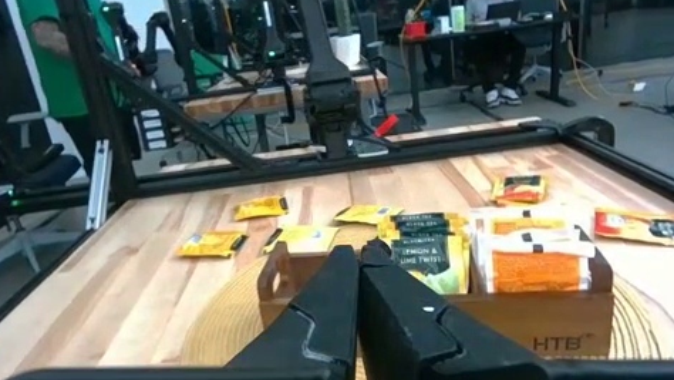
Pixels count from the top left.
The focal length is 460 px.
Looking through the camera, the point at (548, 323) is about 310 mm away.
Looking through the camera, the point at (612, 73) is about 4545 mm away.
Looking through the camera, the point at (204, 365) is about 362 mm away.
Looking through the camera, the point at (100, 288) is about 498 mm away.
Looking through the camera, the point at (607, 238) is about 467 mm away.
